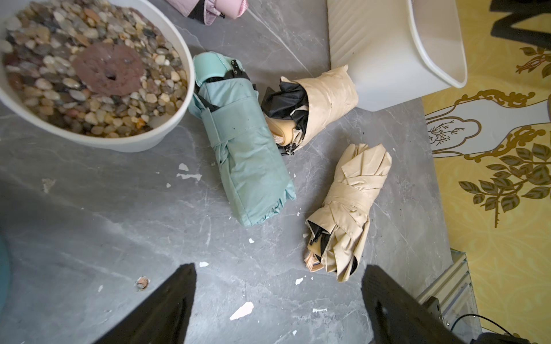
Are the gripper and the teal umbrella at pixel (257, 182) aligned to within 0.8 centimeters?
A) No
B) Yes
A
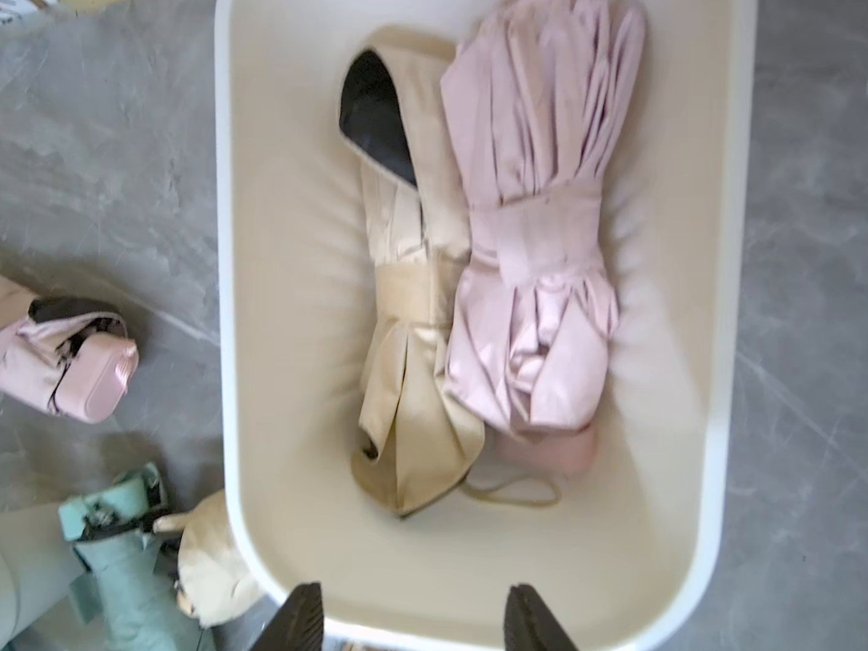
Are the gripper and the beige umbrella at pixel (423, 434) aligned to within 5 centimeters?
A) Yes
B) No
A
